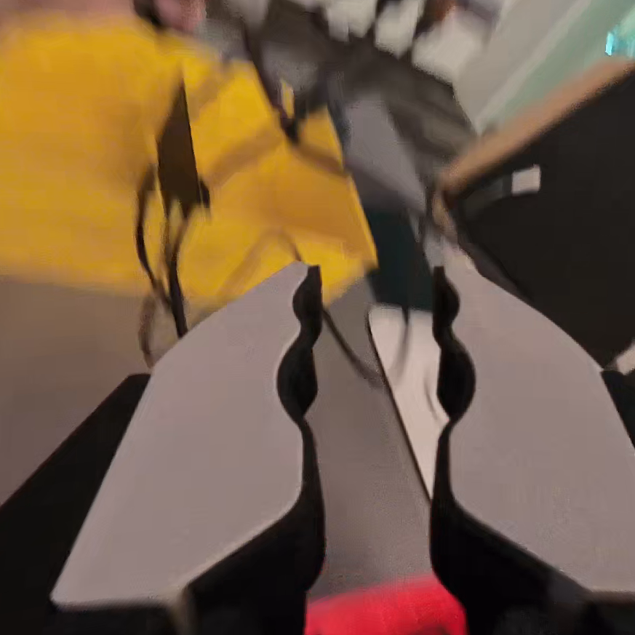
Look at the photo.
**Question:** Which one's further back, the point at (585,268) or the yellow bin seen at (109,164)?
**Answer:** The yellow bin seen at (109,164).

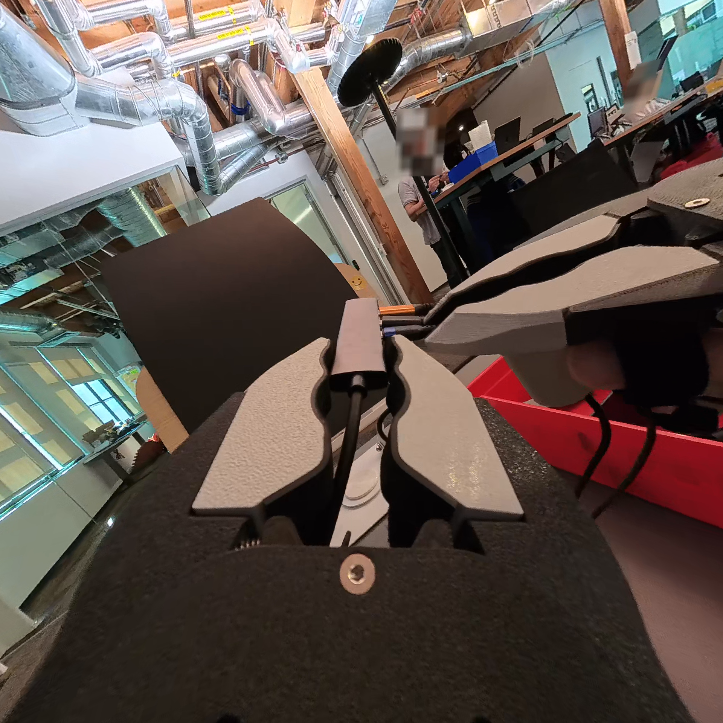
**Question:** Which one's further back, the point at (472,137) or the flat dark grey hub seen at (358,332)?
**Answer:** The point at (472,137).

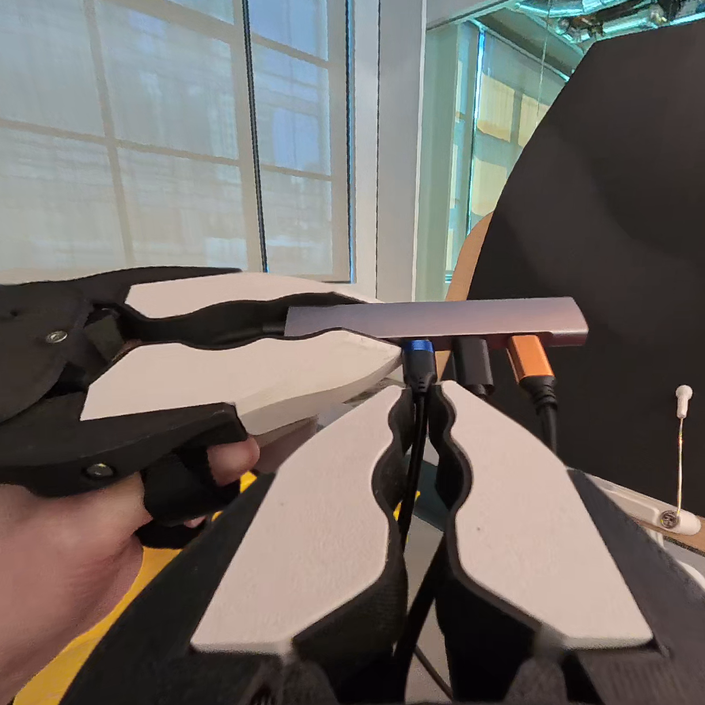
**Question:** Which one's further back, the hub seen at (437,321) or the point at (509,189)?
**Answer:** The point at (509,189).

